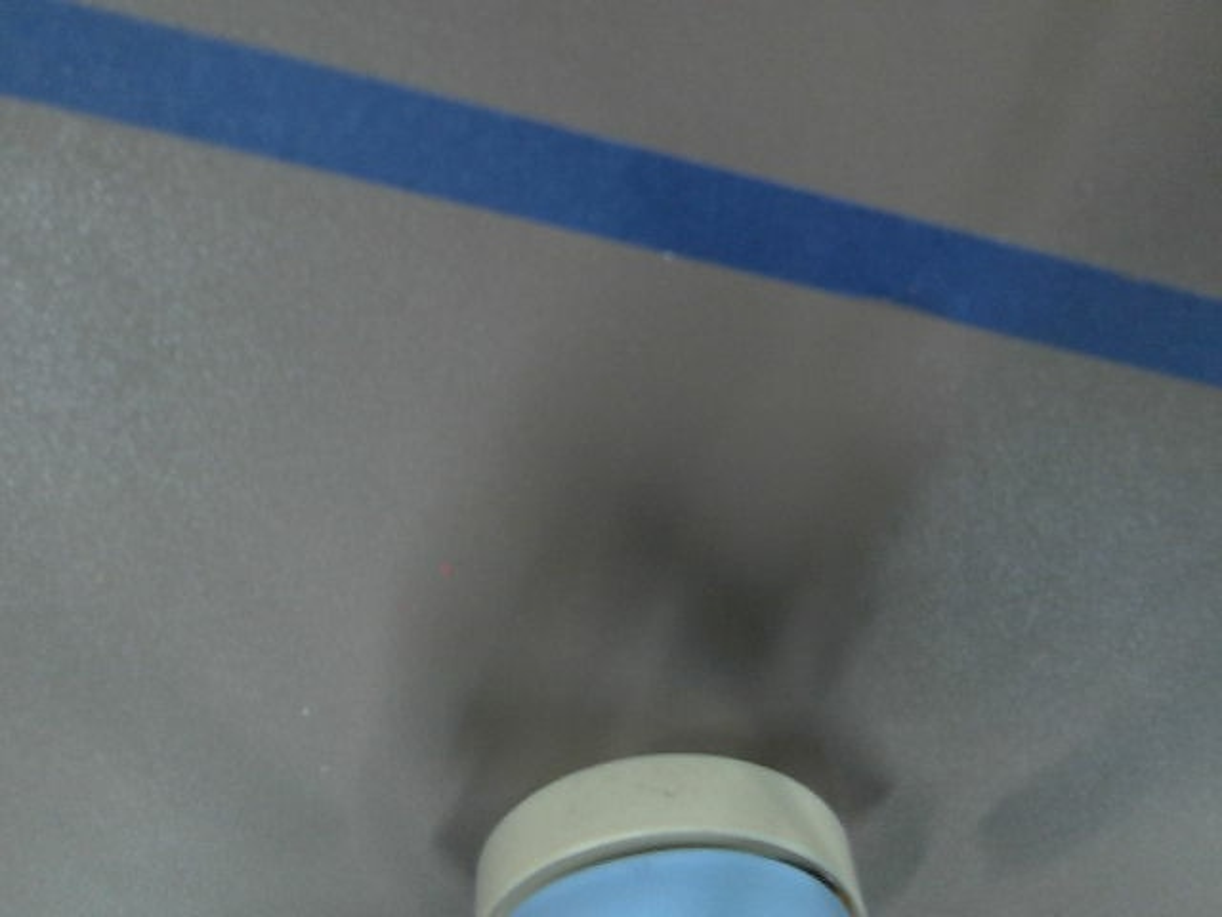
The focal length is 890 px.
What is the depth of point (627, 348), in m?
0.111
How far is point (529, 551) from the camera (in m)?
0.127
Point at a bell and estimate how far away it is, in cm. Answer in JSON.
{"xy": [669, 862], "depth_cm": 13.5}
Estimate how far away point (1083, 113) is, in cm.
9.8
